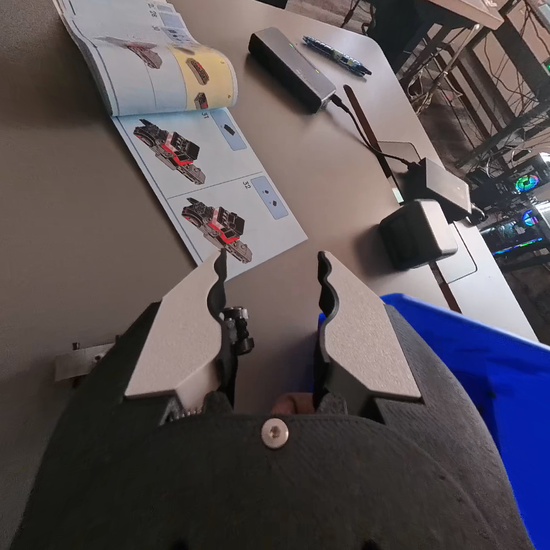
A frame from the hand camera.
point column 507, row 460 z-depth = 269 millimeters
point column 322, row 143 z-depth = 331 millimeters
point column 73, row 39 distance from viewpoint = 224 millimeters
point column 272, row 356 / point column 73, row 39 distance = 360 millimeters
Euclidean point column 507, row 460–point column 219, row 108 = 535 millimeters
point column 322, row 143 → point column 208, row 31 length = 212 millimeters
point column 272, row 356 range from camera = 213 millimeters
